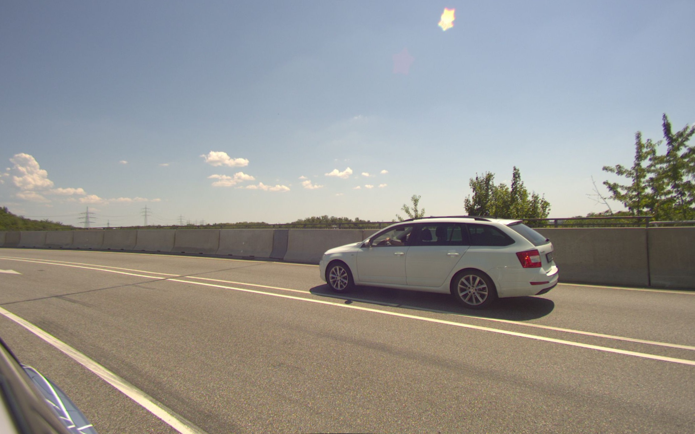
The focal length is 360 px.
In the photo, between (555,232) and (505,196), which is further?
(505,196)

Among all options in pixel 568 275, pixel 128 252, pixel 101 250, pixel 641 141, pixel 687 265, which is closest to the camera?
pixel 568 275

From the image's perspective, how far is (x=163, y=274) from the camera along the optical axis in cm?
1086

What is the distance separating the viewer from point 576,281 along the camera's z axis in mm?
4950

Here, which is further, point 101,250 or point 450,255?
point 101,250

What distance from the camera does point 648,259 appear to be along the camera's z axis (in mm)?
7246

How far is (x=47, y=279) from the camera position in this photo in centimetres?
1037

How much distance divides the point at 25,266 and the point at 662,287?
65.5 feet

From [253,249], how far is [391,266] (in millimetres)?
9460

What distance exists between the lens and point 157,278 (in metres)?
9.92

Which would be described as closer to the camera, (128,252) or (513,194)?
(513,194)

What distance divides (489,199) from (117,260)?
15.8m

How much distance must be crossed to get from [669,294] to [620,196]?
21.2 feet

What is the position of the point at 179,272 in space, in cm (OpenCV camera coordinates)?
(-488, 167, 1082)

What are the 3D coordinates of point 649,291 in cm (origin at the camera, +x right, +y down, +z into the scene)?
(545, 130, 640)

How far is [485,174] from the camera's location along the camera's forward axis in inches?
540

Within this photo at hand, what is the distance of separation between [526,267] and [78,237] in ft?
87.6

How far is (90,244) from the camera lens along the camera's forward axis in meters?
22.4

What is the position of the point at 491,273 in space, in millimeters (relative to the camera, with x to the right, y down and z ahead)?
(2287, 863, 5540)

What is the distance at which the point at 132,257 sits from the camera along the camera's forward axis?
1684 centimetres

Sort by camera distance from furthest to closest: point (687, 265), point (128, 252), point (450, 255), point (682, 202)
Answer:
1. point (128, 252)
2. point (682, 202)
3. point (687, 265)
4. point (450, 255)

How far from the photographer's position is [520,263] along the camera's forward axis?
17.4 feet

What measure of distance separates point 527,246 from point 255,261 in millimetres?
10409
